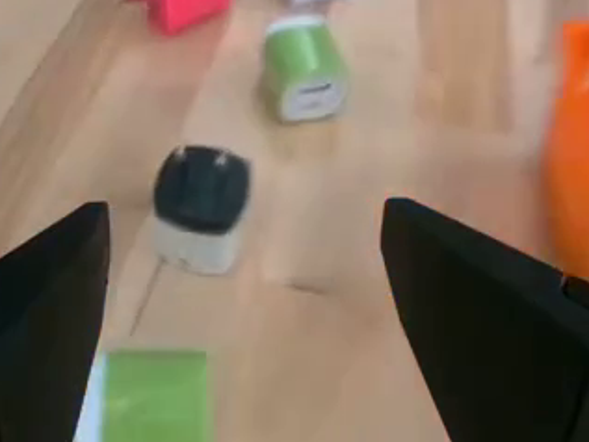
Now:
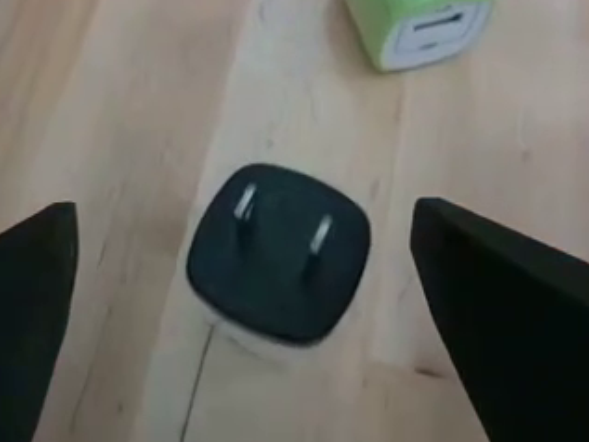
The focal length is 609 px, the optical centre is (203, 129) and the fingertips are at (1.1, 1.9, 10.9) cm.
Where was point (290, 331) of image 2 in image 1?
[206, 219]
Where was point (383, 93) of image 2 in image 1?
[284, 136]
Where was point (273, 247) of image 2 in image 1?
[198, 176]
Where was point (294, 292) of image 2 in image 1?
[209, 201]
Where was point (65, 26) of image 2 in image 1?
[86, 83]
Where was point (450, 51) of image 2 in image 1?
[326, 111]
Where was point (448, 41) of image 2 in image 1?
[324, 104]
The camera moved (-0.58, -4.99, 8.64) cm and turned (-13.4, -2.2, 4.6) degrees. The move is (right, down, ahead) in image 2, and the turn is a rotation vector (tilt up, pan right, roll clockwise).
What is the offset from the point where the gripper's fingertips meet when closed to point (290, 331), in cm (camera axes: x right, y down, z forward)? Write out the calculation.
Match in image 1: (206, 219)
Lens distortion: small
Without the rotation = (206, 219) rotated by (13.4, 2.2, -4.6) degrees = (231, 74)
Shift in y = 74 - 331 = -257 px
Pixels from centre = 74 - 129 = -55 px
Depth = (focal length * move down - pixels from centre * move ahead) / shift = (609 * (-4.99) - (-55) * 8.64) / (-257) = (-3038.91 - (-475.2)) / (-257) = -2563.71 / (-257) = 10.0 cm
Right of the camera = (x - centre x) * depth / focal length = (290 - 203) * 10.0 / 609 = 1.4 cm
Down from the camera = (y - centre y) * depth / focal length = (331 - 129) * 10.0 / 609 = 3.3 cm
From the fingertips = (right, down, depth) - fingertips = (1.4, 3.3, 10.0) - (1.1, 1.9, 10.9) = (0.3, 1.4, -0.9) cm
Would closing now pinch that exact spot? maybe
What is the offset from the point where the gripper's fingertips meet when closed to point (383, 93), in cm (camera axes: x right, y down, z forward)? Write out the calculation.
Match in image 1: (284, 136)
Lens distortion: small
Without the rotation = (284, 136) rotated by (13.4, 2.2, -4.6) degrees = (305, -17)
Shift in y = -17 - 93 = -110 px
Pixels from centre = -17 - 129 = -146 px
Depth = (focal length * move down - pixels from centre * move ahead) / shift = (609 * (-4.99) - (-146) * 8.64) / (-110) = (-3038.91 - (-1261.44)) / (-110) = -1777.47 / (-110) = 16.2 cm
Right of the camera = (x - centre x) * depth / focal length = (383 - 203) * 16.2 / 609 = 4.8 cm
Down from the camera = (y - centre y) * depth / focal length = (93 - 129) * 16.2 / 609 = -1.0 cm
From the fingertips = (right, down, depth) - fingertips = (4.8, -1.0, 16.2) - (1.1, 1.9, 10.9) = (3.7, -2.9, 5.3) cm
Would closing now pinch that exact spot? no
